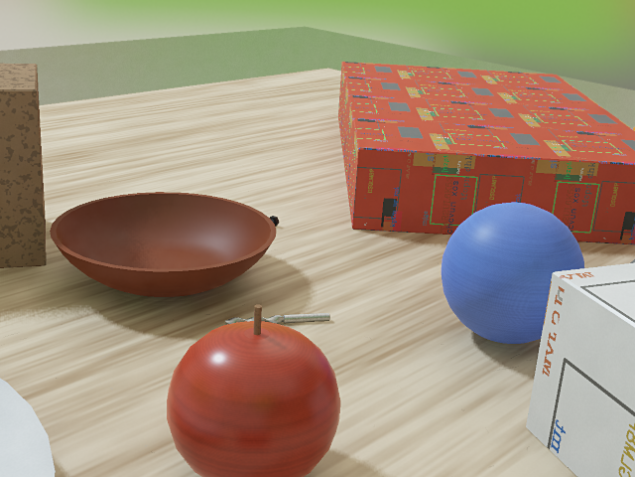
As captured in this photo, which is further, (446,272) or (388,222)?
(388,222)

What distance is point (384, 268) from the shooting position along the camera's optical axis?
19.54 inches

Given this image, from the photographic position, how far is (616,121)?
0.647 metres

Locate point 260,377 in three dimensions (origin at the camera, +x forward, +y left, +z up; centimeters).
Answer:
(27.9, 1.8, -4.4)

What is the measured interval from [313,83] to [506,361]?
2.059 ft

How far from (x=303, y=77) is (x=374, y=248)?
530 millimetres

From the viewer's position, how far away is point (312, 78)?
1.012 meters

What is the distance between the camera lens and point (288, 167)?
2.202 feet

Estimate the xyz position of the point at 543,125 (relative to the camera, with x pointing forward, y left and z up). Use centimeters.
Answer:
(62.0, -16.0, 8.0)

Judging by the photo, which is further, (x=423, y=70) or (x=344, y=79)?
(x=423, y=70)

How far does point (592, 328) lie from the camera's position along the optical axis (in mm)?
307

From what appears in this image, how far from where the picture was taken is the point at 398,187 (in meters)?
0.542

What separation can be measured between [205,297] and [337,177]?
233 mm

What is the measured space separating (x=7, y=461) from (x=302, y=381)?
10.0cm

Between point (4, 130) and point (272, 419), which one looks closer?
point (272, 419)

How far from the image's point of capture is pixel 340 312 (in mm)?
440

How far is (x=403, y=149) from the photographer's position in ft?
1.758
